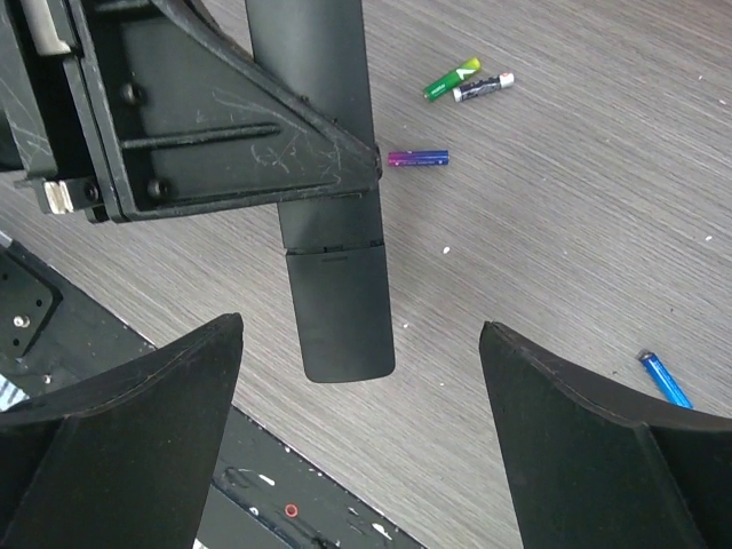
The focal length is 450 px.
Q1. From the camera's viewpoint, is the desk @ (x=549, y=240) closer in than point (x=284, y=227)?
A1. Nope.

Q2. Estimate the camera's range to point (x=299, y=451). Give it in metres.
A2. 0.340m.

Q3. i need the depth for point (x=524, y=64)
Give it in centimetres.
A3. 31.4cm.

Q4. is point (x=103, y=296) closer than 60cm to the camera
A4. Yep.

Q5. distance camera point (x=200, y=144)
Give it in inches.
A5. 5.8in.

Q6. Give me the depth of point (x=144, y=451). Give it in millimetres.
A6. 86mm.

